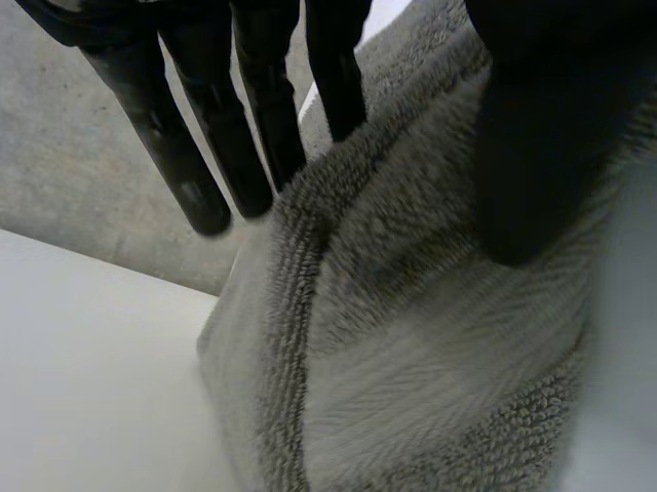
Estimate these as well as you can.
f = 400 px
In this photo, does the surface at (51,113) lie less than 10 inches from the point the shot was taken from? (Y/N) N.
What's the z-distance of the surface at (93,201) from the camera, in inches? 18.2 inches.
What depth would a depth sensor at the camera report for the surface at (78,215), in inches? 18.1 inches.
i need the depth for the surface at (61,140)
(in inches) 17.2 inches.
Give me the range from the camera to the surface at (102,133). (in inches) 17.6 inches.
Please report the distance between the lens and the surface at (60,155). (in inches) 17.3 inches.
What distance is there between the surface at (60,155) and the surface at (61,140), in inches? 0.6 inches.
